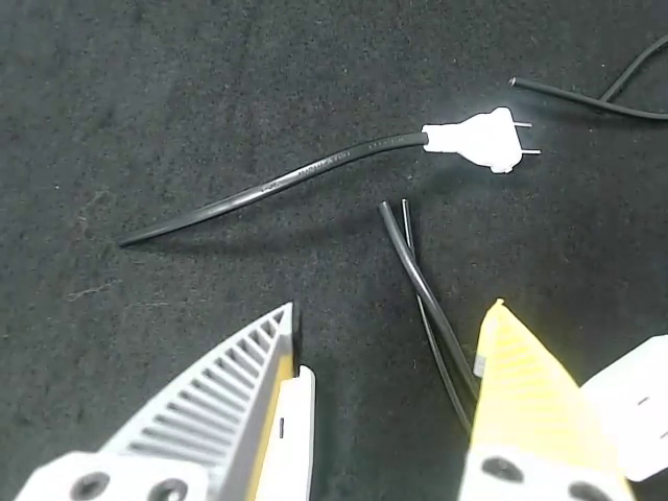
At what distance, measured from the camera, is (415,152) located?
0.639 feet

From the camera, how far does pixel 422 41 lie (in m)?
0.21

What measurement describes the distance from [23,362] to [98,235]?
0.174ft

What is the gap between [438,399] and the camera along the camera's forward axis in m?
0.17

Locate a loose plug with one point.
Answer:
(476, 141)

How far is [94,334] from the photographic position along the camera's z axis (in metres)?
0.18

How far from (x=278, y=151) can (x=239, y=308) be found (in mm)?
66

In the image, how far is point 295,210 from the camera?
0.618 ft

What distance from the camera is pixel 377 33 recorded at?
0.21 metres

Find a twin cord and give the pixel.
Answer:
(419, 276)

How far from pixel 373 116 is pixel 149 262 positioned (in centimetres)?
10.8

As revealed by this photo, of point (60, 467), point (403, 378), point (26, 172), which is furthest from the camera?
point (26, 172)

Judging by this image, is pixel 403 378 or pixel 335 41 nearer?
pixel 403 378

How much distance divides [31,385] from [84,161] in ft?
0.29

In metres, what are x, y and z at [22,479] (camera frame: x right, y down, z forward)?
(-0.104, 0.081, 0.163)

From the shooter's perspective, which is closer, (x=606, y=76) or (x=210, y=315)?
(x=210, y=315)

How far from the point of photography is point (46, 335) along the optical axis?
0.578 ft

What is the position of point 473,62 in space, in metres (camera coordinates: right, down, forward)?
(0.065, -0.079, 0.206)

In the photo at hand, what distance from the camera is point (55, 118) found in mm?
200
